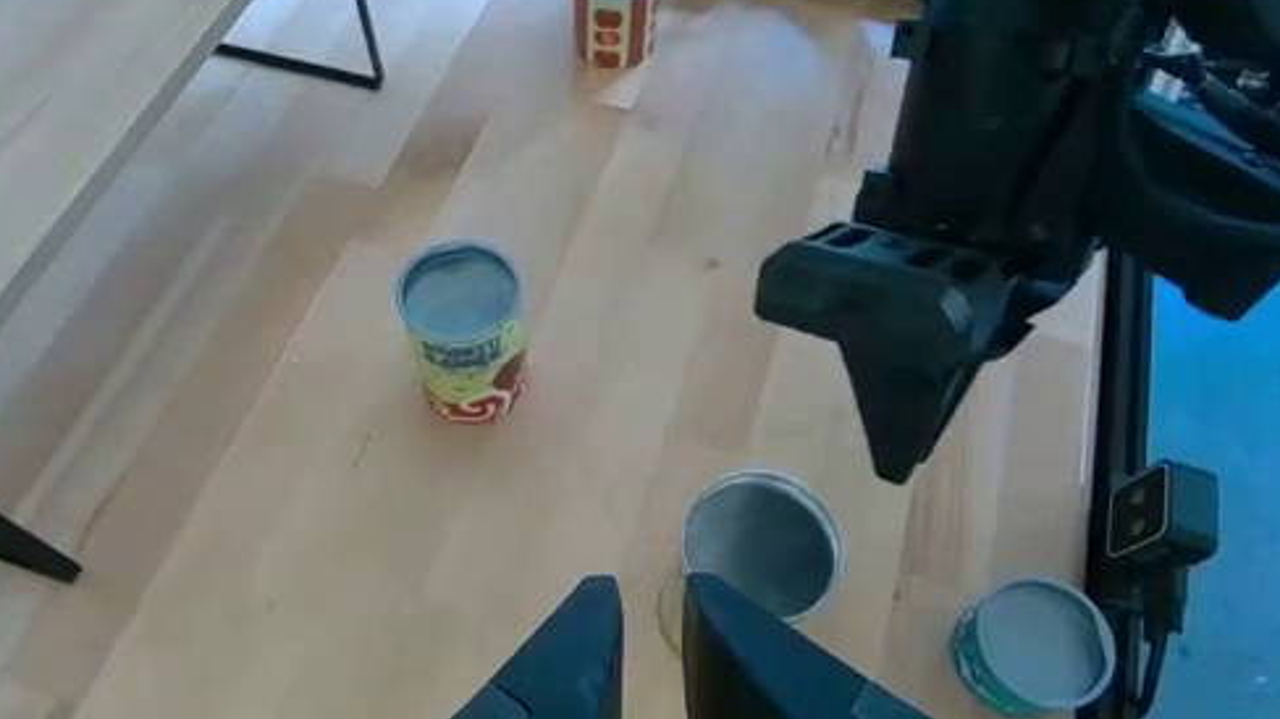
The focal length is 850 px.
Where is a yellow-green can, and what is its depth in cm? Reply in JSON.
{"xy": [460, 282], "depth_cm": 44.3}
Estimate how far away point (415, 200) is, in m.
0.57
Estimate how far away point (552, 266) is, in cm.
54.7
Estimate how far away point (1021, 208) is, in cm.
23.8
